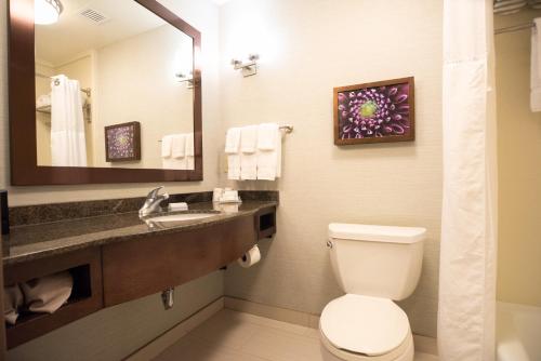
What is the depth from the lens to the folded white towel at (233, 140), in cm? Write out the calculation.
Edge pixels: (233, 127), (231, 154)
Actual size across the view ≈ 18.7 cm
Apparent size = √((233 - 231)² + (154 - 127)²) = 27 px
Focal length ≈ 270 px
Depth = focal length · actual size / apparent size = 270 · 18.7 / 27 = 187.0 cm
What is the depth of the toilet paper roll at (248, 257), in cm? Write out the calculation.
Edge pixels: (239, 265), (259, 247)
Actual size across the view ≈ 15.6 cm
Apparent size = √((259 - 239)² + (265 - 247)²) = 27 px
Depth = focal length · actual size / apparent size = 270 · 15.6 / 27 = 156.0 cm
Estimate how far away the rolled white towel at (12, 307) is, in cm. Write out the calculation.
Edge pixels: (13, 285), (14, 324)
Actual size across the view ≈ 9.7 cm
Apparent size = √((14 - 13)² + (324 - 285)²) = 39 px
Depth = focal length · actual size / apparent size = 270 · 9.7 / 39 = 67.2 cm
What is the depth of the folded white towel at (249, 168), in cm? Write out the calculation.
Edge pixels: (248, 153), (248, 179)
Actual size across the view ≈ 18.2 cm
Apparent size = 179 - 153 = 26 px
Depth = focal length · actual size / apparent size = 270 · 18.2 / 26 = 189.0 cm
